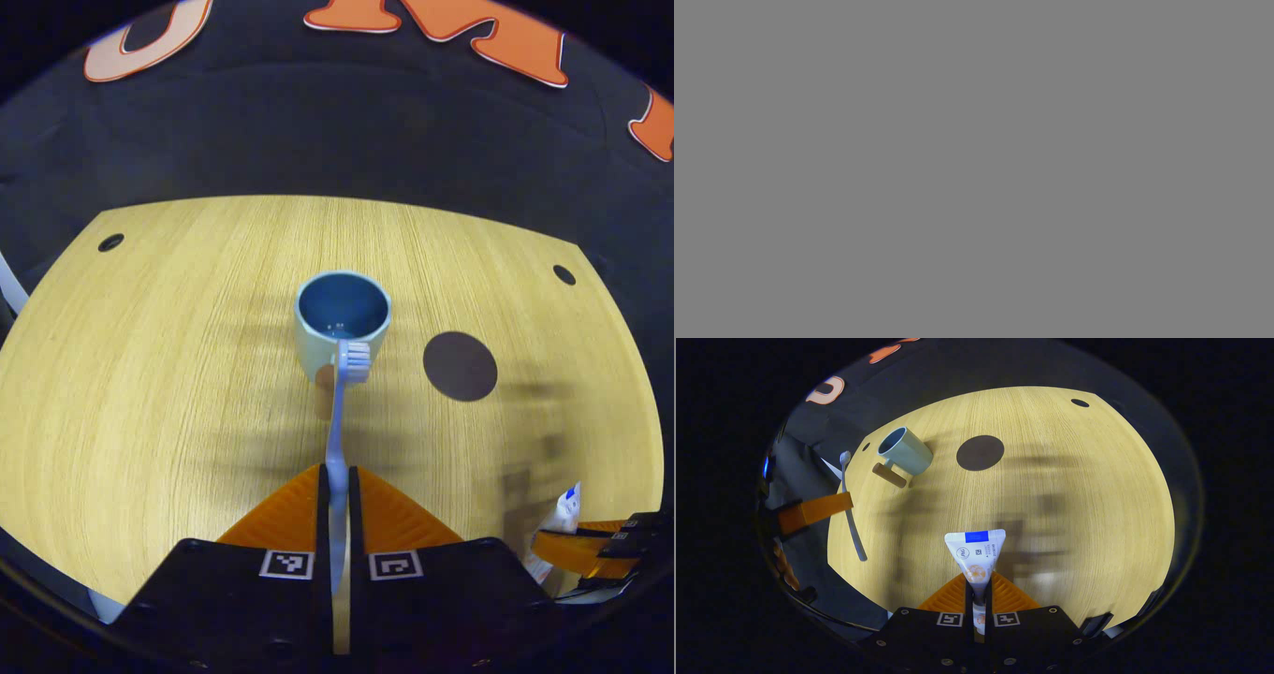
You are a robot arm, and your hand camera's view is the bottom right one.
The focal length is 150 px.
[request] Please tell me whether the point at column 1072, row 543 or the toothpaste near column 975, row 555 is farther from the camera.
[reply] The point at column 1072, row 543 is the farther one.
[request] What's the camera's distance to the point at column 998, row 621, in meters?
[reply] The point at column 998, row 621 sits about 0.065 meters away.
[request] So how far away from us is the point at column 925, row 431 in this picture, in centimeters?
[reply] About 35.4 centimeters.
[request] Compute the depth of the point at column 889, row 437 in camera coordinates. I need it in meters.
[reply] Somewhere near 0.241 meters.
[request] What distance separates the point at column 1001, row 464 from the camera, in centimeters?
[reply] The camera is 24.8 centimeters from the point at column 1001, row 464.
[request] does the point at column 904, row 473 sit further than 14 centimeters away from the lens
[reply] Yes
